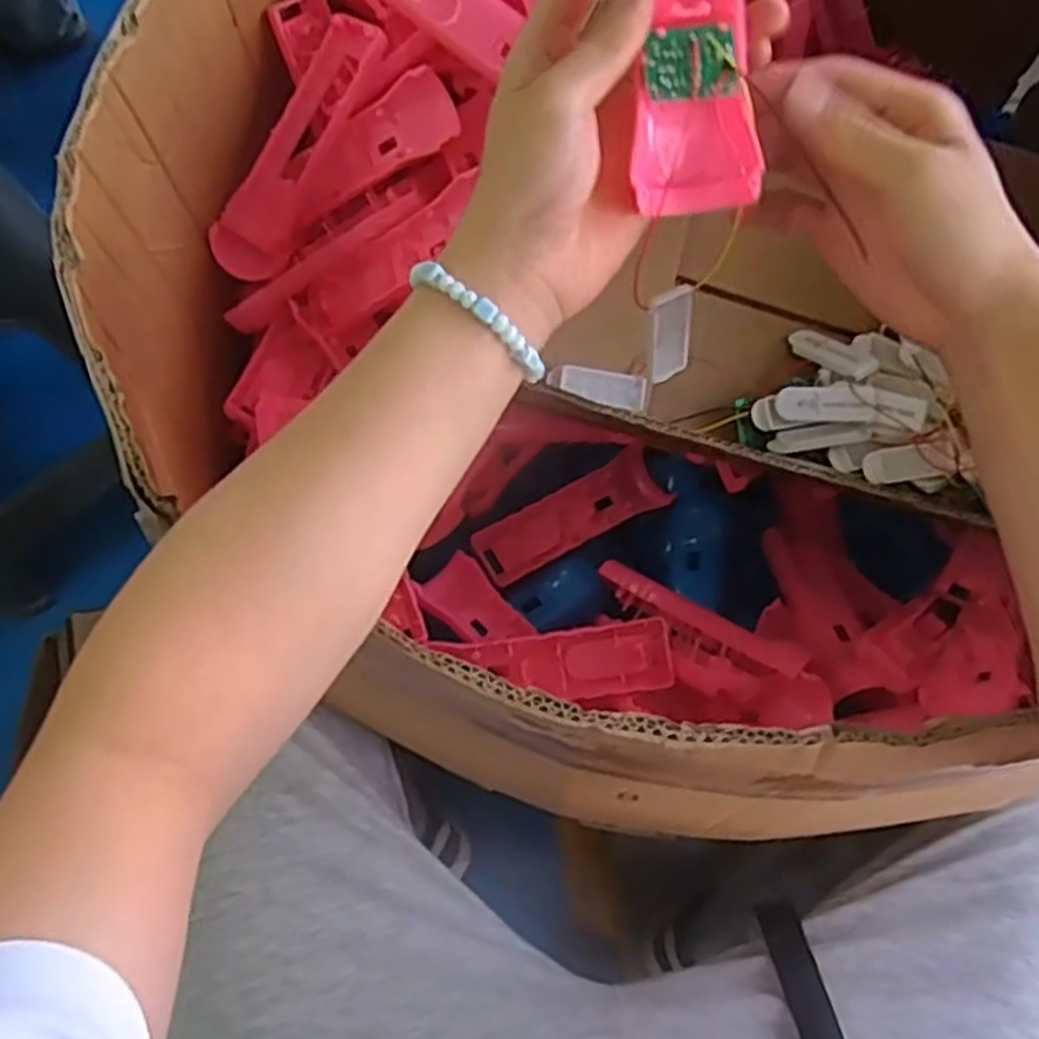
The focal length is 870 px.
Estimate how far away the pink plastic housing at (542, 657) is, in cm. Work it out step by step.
Opposite edges: (438, 648), (663, 620)
Real size: about 13.7 cm
Apparent size = sqrt((663 - 438)^2 + (648 - 620)^2) = 227 px
Distance from the camera = focal length * real size / apparent size = 870 * 13.7 / 227 = 52.5 cm
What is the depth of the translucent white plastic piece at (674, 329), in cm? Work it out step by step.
Opposite edges: (673, 288), (665, 382)
Real size: about 4.6 cm
Apparent size = sqrt((673 - 665)^2 + (382 - 288)^2) = 94 px
Distance from the camera = focal length * real size / apparent size = 870 * 4.6 / 94 = 42.6 cm
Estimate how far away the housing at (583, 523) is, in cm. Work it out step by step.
Opposite edges: (485, 569), (650, 473)
Real size: about 14.0 cm
Apparent size = sqrt((650 - 485)^2 + (569 - 473)^2) = 191 px
Distance from the camera = focal length * real size / apparent size = 870 * 14.0 / 191 = 63.8 cm
